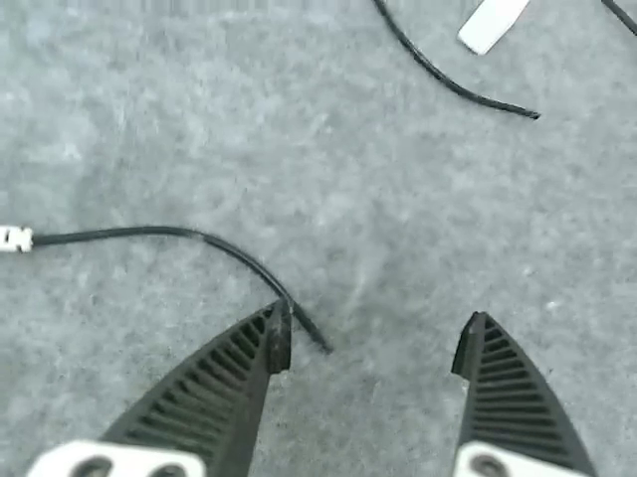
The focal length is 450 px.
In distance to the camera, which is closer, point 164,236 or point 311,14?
point 164,236

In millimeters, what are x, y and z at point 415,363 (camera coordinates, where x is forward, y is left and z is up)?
(193, -37, -54)

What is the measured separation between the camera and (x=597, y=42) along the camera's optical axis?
332mm

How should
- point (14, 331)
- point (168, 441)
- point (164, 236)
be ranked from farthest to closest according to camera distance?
point (164, 236) → point (14, 331) → point (168, 441)

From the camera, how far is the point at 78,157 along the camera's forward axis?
17.4 centimetres

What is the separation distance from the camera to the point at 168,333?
16.4 centimetres

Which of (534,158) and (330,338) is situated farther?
(534,158)

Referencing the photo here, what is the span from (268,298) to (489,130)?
0.165 meters

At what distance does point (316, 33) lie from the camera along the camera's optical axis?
0.782 ft

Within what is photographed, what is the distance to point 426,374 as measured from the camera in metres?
0.193

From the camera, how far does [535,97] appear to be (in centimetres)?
28.4

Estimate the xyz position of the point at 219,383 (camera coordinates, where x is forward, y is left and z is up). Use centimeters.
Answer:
(9.3, 2.3, -3.0)

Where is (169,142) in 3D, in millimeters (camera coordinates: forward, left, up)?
(189, 67, 41)

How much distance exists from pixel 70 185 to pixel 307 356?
0.366 feet

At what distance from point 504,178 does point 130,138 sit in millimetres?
190

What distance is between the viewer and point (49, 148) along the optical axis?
6.76 inches

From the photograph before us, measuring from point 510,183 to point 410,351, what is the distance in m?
0.117

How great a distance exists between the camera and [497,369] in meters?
0.101

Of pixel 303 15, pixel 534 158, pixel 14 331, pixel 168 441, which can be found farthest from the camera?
pixel 534 158

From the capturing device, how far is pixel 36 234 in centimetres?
16.1

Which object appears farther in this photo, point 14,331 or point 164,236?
point 164,236

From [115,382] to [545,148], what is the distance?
25.6 centimetres

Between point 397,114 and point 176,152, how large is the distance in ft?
0.379
